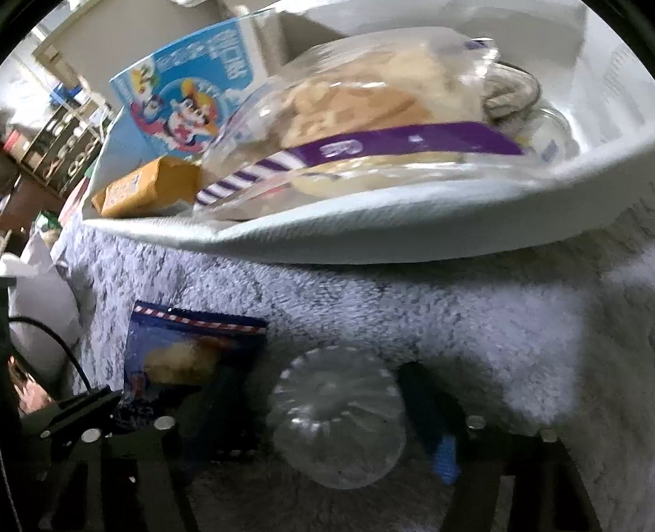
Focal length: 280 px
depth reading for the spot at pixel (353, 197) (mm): 67
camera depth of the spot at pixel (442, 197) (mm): 58
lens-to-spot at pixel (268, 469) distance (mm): 114
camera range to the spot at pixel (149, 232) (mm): 106
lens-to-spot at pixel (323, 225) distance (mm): 72
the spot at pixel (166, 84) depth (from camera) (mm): 124
